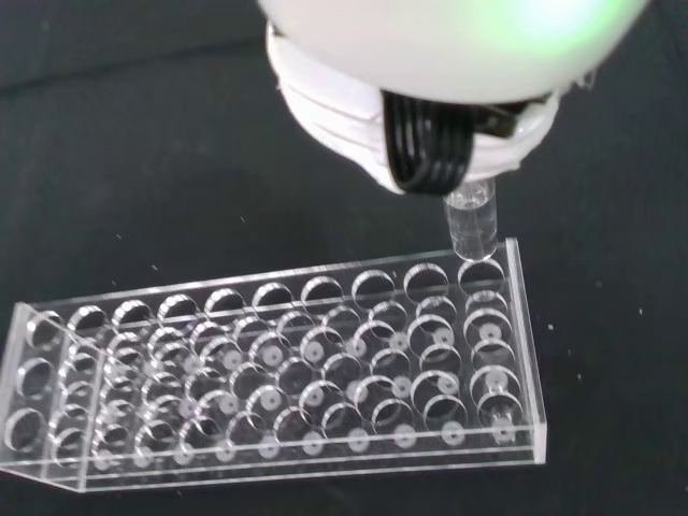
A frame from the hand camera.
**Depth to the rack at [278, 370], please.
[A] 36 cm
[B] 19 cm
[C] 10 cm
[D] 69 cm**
[A] 36 cm

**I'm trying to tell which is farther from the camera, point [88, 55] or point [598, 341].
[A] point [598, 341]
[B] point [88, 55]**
[B] point [88, 55]

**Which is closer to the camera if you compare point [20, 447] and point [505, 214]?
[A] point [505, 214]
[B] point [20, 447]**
[B] point [20, 447]

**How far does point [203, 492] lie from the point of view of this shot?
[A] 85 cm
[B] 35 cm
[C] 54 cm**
[B] 35 cm

